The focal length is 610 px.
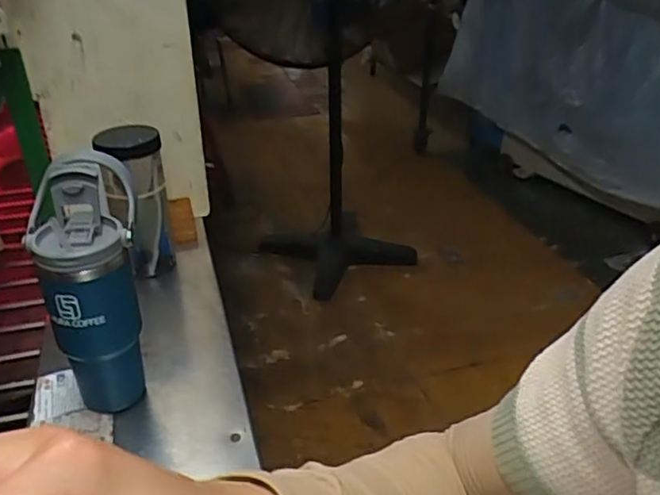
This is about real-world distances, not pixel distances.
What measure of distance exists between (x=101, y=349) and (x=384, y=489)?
411 millimetres

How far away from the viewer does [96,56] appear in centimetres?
90.0

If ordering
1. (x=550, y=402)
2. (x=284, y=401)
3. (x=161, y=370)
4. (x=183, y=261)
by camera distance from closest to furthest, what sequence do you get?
1. (x=550, y=402)
2. (x=161, y=370)
3. (x=183, y=261)
4. (x=284, y=401)

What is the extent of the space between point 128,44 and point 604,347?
0.831 metres

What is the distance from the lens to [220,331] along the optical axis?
79.3 centimetres

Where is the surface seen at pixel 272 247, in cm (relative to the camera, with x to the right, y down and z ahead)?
(-24.1, -0.1, 253.6)

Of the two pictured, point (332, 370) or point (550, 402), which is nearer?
point (550, 402)

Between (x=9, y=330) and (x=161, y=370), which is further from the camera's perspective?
(x=9, y=330)

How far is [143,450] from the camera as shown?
0.628m

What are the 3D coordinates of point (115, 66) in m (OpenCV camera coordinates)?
(-0.327, -0.276, 0.916)

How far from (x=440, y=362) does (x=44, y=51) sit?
142.8 centimetres

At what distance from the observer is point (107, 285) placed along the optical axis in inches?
23.42

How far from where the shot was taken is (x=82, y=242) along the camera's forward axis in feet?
1.913

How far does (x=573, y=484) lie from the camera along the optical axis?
28.7 centimetres

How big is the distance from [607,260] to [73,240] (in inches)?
93.10

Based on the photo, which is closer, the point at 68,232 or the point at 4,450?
the point at 4,450

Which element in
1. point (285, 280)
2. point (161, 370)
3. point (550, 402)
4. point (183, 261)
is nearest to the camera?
point (550, 402)

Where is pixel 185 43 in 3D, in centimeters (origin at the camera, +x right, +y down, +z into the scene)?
(-21.0, -29.5, 87.4)

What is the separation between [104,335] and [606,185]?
8.060 feet

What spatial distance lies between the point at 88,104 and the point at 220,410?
55.0 cm

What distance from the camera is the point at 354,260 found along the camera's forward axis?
2369mm

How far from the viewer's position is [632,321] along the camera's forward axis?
0.250 metres

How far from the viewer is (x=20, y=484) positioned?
0.167 meters
